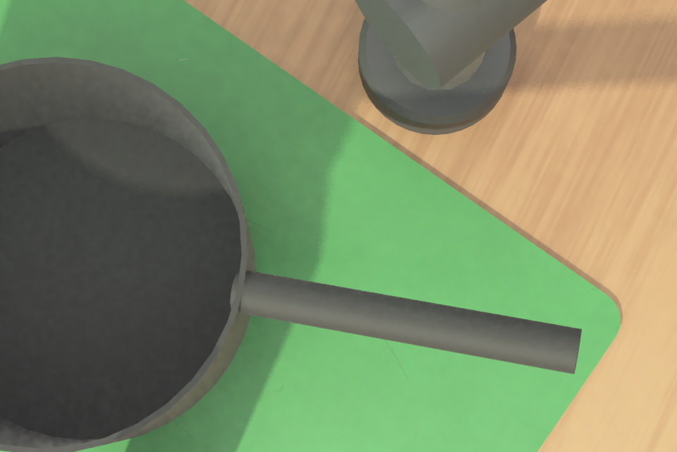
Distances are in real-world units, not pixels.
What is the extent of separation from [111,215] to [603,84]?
0.993 ft

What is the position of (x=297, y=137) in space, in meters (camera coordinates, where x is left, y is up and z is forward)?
(0.024, 0.053, 0.790)

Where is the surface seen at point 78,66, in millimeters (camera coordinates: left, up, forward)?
(133, 82, 682)

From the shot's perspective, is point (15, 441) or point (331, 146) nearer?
point (15, 441)

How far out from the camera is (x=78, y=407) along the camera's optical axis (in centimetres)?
76.2

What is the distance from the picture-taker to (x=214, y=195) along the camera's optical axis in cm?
78.1

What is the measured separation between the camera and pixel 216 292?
0.77 m

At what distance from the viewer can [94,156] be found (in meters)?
0.78

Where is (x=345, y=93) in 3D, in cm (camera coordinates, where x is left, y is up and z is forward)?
(-0.4, 7.9, 79.7)

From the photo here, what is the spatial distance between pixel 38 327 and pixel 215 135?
152 mm

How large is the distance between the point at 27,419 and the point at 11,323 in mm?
56

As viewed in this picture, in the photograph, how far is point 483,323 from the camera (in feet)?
2.09

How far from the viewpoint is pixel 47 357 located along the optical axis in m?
0.77

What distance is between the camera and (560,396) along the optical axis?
2.516 feet

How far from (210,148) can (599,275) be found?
250 mm

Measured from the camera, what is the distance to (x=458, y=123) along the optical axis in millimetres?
765

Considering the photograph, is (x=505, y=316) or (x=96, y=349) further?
(x=96, y=349)

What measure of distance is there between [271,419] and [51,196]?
18.3cm

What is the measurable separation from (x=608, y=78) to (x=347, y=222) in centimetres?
17.9

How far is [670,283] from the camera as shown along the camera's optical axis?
0.78 m
